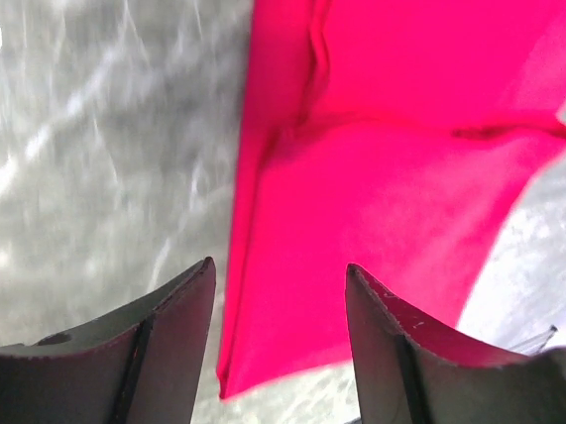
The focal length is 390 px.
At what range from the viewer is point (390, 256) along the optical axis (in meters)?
0.269

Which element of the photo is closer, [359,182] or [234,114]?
[234,114]

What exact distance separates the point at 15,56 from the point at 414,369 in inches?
5.94

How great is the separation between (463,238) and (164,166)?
0.231m

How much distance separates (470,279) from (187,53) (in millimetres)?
297

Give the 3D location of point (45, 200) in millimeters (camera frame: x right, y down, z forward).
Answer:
(-98, -5, 162)

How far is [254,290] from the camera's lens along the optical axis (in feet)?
0.765

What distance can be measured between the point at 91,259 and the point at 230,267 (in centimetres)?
7.4

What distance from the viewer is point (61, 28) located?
13.2cm

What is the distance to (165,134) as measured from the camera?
0.168 metres

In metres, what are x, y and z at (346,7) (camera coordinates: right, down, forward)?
(0.027, -0.086, 0.165)

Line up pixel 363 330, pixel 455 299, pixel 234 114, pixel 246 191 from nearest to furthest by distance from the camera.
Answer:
pixel 363 330
pixel 234 114
pixel 246 191
pixel 455 299

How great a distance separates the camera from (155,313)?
0.093m

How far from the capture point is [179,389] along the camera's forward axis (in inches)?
4.20

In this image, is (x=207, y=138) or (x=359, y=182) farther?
(x=359, y=182)

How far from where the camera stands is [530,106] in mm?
250

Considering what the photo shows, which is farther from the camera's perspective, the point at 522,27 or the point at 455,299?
the point at 455,299

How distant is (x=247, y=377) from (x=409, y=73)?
0.758 ft

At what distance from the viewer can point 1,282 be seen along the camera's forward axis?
17.3cm

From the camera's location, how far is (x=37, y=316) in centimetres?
19.1

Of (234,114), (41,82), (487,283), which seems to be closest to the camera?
(41,82)

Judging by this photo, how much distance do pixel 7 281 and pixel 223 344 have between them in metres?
0.136

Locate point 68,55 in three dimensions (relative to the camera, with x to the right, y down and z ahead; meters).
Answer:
(-0.074, -0.054, 0.137)
